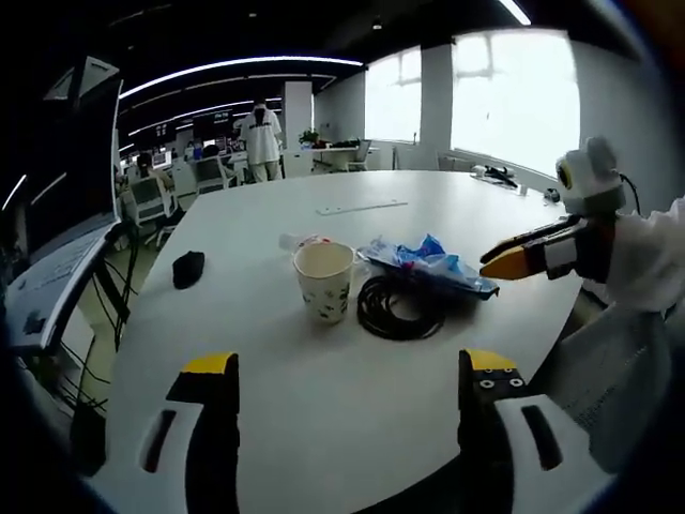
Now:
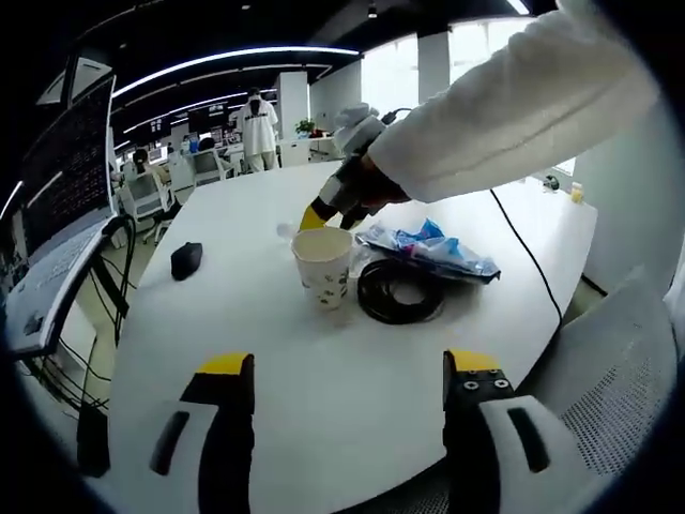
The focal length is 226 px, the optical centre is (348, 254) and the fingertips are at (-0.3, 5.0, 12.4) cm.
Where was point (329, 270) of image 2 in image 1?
[329, 285]
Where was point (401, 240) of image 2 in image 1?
[402, 256]
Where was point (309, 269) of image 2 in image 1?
[310, 283]
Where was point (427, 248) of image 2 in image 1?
[427, 265]
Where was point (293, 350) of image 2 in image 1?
[292, 362]
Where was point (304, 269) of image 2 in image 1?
[305, 283]
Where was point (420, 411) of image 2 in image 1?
[418, 423]
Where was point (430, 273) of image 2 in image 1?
[430, 290]
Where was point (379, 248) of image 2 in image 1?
[380, 264]
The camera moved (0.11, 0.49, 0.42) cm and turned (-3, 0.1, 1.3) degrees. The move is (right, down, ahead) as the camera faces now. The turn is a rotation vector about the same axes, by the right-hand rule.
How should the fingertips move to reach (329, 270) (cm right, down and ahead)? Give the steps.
Same point in image 1: (329, 285)
Lens distortion: small
Corrected for the turn = (329, 285) rotated by (3, -0.1, -1.3) degrees = (329, 273)
Shift in y = 273 - 270 = 3 px, too small to triangulate
Estimated depth ≈ 22.7 cm
Right of the camera = (x - centre x) · depth / focal length = (329 - 348) · 22.7 / 226 = -1.9 cm
Down from the camera = (y - centre y) · depth / focal length = (270 - 254) · 22.7 / 226 = 1.6 cm
From the fingertips = (right, down, depth) - fingertips = (-1.9, 1.6, 22.7) - (-0.3, 5.0, 12.4) = (-1.6, -3.4, 10.3) cm
Between the fingers? no
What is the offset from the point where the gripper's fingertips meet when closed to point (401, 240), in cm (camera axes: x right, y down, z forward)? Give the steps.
Same point in image 1: (402, 256)
Lens distortion: small
Corrected for the turn = (402, 256) rotated by (3, -0.1, -1.3) degrees = (402, 243)
Shift in y = 243 - 240 = 3 px, too small to triangulate
Estimated depth ≈ 34.7 cm
Right of the camera ≈ 8.4 cm
Down from the camera ≈ -2.2 cm
From the fingertips = (right, down, depth) - fingertips = (8.4, -2.2, 34.7) - (-0.3, 5.0, 12.4) = (8.7, -7.2, 22.3) cm
Between the fingers? no
